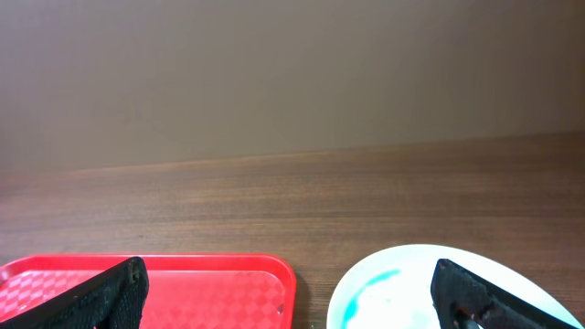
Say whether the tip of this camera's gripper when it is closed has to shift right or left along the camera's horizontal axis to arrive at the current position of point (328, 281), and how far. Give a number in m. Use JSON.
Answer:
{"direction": "right", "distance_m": 0.042}

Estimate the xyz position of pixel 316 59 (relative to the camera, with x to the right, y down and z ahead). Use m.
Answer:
(0.050, -0.192, 0.549)

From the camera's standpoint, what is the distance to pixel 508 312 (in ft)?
0.21

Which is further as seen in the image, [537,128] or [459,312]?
[537,128]

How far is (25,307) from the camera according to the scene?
0.34m

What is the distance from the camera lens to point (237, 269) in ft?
1.14

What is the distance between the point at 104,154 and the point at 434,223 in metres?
0.70

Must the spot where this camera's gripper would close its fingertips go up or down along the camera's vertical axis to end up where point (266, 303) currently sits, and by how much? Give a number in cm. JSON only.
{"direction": "down", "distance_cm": 10.8}

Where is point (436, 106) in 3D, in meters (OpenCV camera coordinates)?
(0.281, -0.109, 0.566)

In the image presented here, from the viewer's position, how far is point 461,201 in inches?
16.25

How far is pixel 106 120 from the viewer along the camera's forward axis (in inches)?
25.52

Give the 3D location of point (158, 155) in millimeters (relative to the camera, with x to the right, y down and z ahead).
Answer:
(-300, -17, 676)

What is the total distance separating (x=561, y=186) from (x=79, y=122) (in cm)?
89.8

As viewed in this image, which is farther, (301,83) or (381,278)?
(301,83)

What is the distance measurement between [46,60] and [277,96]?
481 mm

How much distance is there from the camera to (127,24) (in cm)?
55.3

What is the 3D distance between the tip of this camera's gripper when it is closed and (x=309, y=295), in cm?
23.5

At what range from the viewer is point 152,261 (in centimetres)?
36.6

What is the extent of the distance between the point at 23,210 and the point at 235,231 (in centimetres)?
45.9

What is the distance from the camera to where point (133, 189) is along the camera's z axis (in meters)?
0.59

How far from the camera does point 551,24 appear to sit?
486mm

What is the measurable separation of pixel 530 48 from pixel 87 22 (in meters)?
0.80

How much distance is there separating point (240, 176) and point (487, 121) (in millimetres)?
488

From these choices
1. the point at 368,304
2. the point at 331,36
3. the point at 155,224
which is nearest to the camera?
the point at 368,304

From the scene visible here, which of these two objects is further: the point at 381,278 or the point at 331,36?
the point at 331,36

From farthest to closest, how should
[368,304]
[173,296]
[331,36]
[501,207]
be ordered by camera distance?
[331,36], [501,207], [173,296], [368,304]

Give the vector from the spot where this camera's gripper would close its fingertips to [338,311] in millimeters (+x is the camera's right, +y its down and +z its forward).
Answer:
(42, 93, 160)
